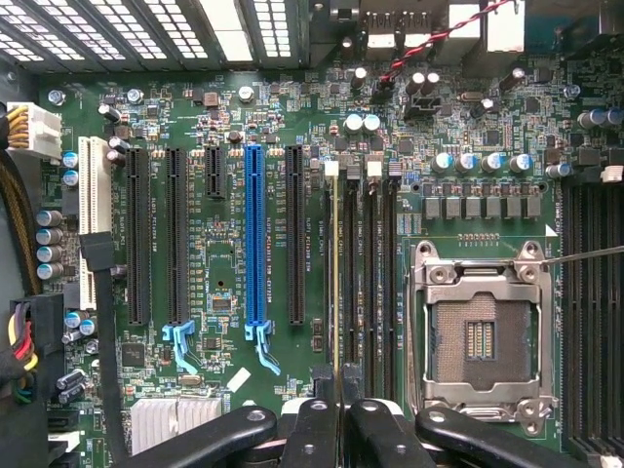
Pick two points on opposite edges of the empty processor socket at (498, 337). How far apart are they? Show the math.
True span ≈ 7.5 cm
Edges: (409, 337), (552, 337)
Span in the image = 552 - 409 = 143 px
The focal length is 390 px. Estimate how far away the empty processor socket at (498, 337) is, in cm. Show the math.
Depth = focal length * true span / span in the image = 390 * 7.5 / 143 = 20.5 cm
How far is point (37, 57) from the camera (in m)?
0.184
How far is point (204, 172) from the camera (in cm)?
20.1
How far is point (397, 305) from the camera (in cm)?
19.9
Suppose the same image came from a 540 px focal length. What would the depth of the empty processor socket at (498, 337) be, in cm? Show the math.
Depth = focal length * true span / span in the image = 540 * 7.5 / 143 = 28.3 cm
